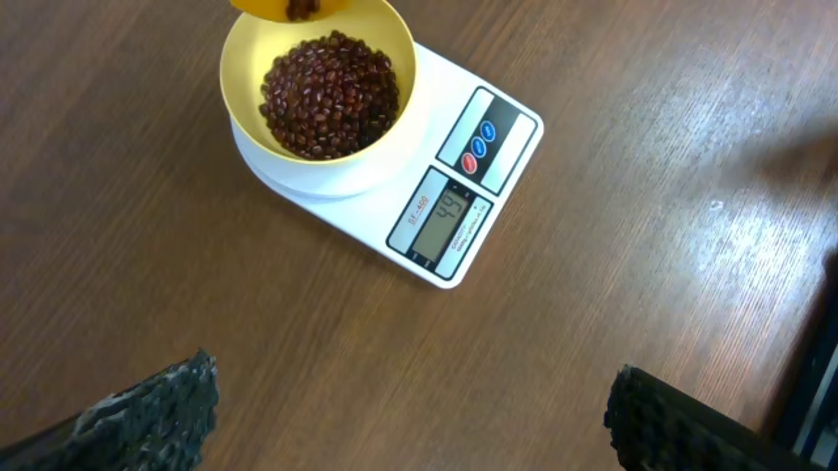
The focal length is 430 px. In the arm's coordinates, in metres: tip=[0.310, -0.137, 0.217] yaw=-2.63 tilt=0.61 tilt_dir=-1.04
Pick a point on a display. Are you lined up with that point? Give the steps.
Display: at (452, 204)
Where the gripper would land if lowered vertically: (421, 326)
Error right in the image: about 0.021 m
Error up in the image: about 0.089 m
Image right, in the arm's axes = (cos(yaw), sin(yaw)) = (cos(-2.63), sin(-2.63)) = (-0.872, -0.490)
Image up, in the arm's axes = (-sin(yaw), cos(yaw)) = (0.490, -0.872)
Move = error right * image right + error up * image up = 0.021 * (-0.872, -0.490) + 0.089 * (0.490, -0.872) = (0.025, -0.088) m
New position = tip + move = (0.310, -0.137) + (0.025, -0.088) = (0.335, -0.225) m
Distance to move = sqrt(0.025^2 + (-0.088)^2) = 0.091 m
Lined up (within 0.02 m)? 0.091 >= 0.02, so no
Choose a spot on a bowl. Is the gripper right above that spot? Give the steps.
Bowl: at (263, 39)
Where the gripper would land if lowered vertically: (421, 326)
Error right in the image: about -0.106 m
Error up in the image: about 0.189 m
Image right, in the arm's axes = (cos(yaw), sin(yaw)) = (cos(-2.63), sin(-2.63)) = (-0.872, -0.490)
Image up, in the arm's axes = (-sin(yaw), cos(yaw)) = (0.490, -0.872)
Move = error right * image right + error up * image up = -0.106 * (-0.872, -0.490) + 0.189 * (0.490, -0.872) = (0.185, -0.113) m
New position = tip + move = (0.310, -0.137) + (0.185, -0.113) = (0.495, -0.250) m
Distance to move = sqrt(0.185^2 + (-0.113)^2) = 0.217 m
Lined up (within 0.02 m)? 0.217 >= 0.02, so no
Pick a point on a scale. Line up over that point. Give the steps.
Scale: at (414, 198)
Where the gripper would land if lowered vertically: (421, 326)
Error right in the image: about -0.006 m
Error up in the image: about 0.093 m
Image right, in the arm's axes = (cos(yaw), sin(yaw)) = (cos(-2.63), sin(-2.63)) = (-0.872, -0.490)
Image up, in the arm's axes = (-sin(yaw), cos(yaw)) = (0.490, -0.872)
Move = error right * image right + error up * image up = -0.006 * (-0.872, -0.490) + 0.093 * (0.490, -0.872) = (0.051, -0.078) m
New position = tip + move = (0.310, -0.137) + (0.051, -0.078) = (0.361, -0.215) m
Distance to move = sqrt(0.051^2 + (-0.078)^2) = 0.093 m
Lined up to begin with (within 0.02 m)? 0.093 >= 0.02, so no
